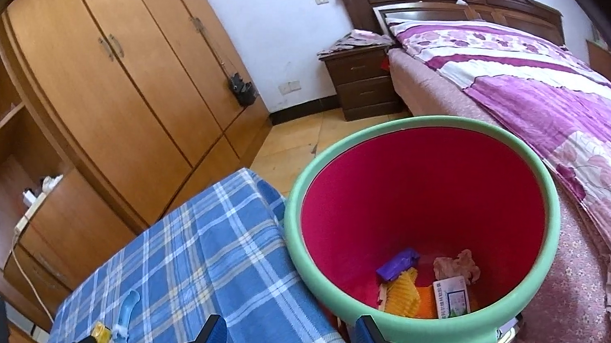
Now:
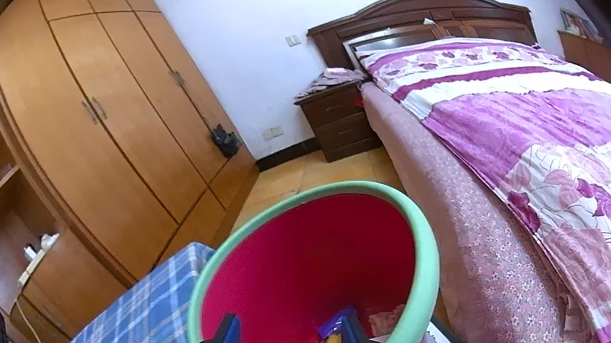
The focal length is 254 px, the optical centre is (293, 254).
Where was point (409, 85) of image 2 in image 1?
[444, 57]
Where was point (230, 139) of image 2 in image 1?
[247, 89]
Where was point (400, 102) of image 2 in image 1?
[436, 70]
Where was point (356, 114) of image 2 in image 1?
[381, 77]
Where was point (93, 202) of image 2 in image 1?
[105, 140]
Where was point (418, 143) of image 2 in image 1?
[461, 108]
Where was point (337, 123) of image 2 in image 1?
[360, 83]
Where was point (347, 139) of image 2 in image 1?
[369, 100]
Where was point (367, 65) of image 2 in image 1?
[396, 32]
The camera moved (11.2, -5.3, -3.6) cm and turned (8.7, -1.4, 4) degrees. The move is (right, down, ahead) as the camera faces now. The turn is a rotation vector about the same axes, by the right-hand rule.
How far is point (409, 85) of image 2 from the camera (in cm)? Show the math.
Same point in image 1: (444, 57)
Lens distortion: too large to triangulate
Depth ~ 83.0 cm
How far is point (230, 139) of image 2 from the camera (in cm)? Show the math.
Same point in image 1: (247, 89)
Lens distortion: too large to triangulate
Depth ~ 166.2 cm
